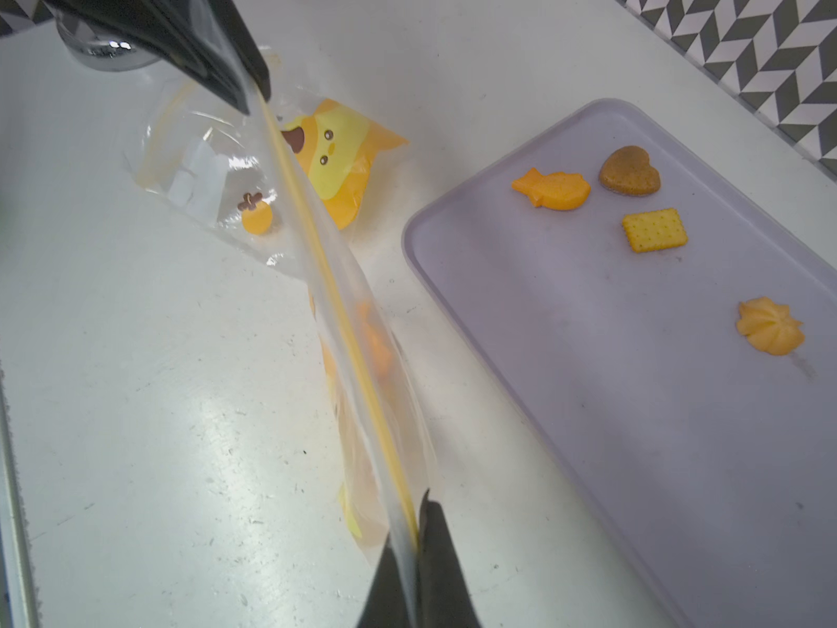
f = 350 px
- gripper right or left of the heart at pixel [630, 177]?
Options: left | right
- left
- Which lateral side of the tray at pixel [710, 441], as seen in the photo, are the fingertips on?
Options: right | left
- left
- To drag the heart at pixel [630, 177] across to the tray at pixel [710, 441], does it go up or down in the image?
Options: down | up
- down
- Say the robot moves its gripper 43cm forward in the direction it's pointing. Would the fingertips end up past where they'd be level with the heart at pixel [630, 177]?
Options: Yes | No
- Yes
